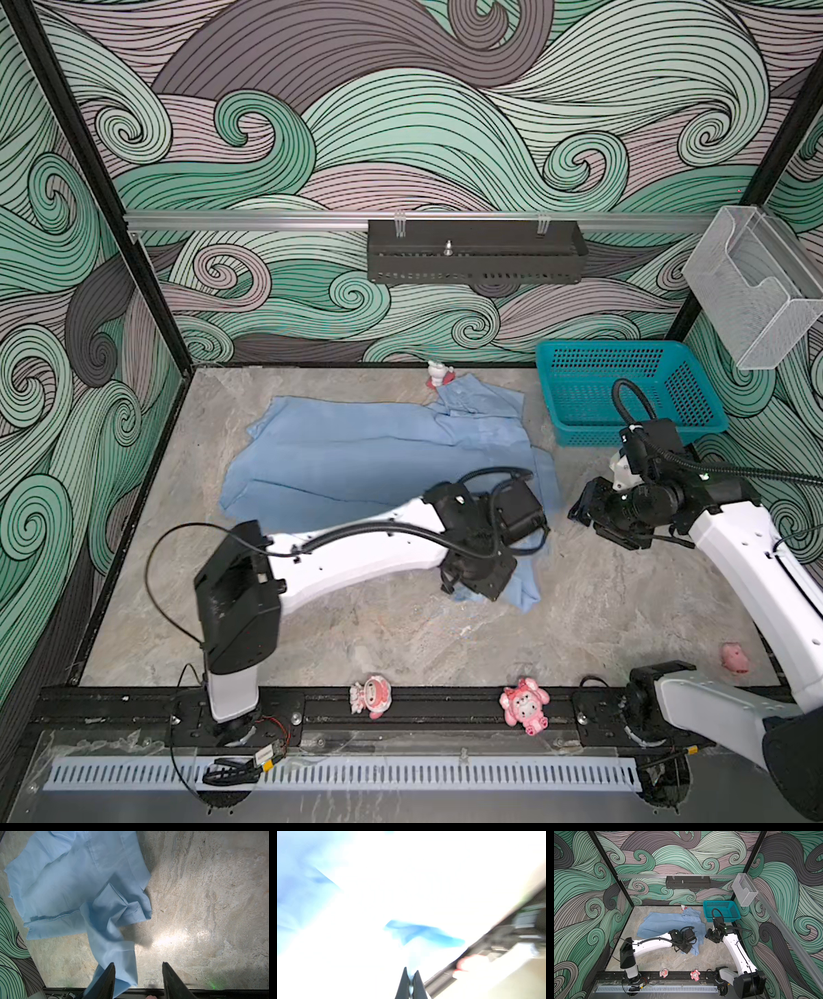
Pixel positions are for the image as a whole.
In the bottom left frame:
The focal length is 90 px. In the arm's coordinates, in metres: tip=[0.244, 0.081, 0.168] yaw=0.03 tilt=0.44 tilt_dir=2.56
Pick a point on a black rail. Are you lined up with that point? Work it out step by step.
Black rail: at (232, 993)
Spot straight below the gripper: (159, 920)
Offset right in the image ≈ 0.176 m
Offset up in the image ≈ -0.148 m
Image right, in the arm's axes = (cos(yaw), sin(yaw)) = (cos(0.03), sin(0.03)) = (1.000, 0.030)
Image up, in the arm's axes = (-sin(yaw), cos(yaw)) = (-0.030, 1.000)
Move = offset right * image right + offset up * image up = 0.176 * (1.000, 0.030) + (-0.148) * (-0.030, 1.000) = (0.180, -0.143) m
New position = tip + move = (0.244, 0.081) + (0.180, -0.143) = (0.424, -0.062) m
Distance to move = sqrt(0.180^2 + (-0.143)^2) = 0.230 m
Lined up (within 0.02 m)? 0.230 >= 0.02, so no
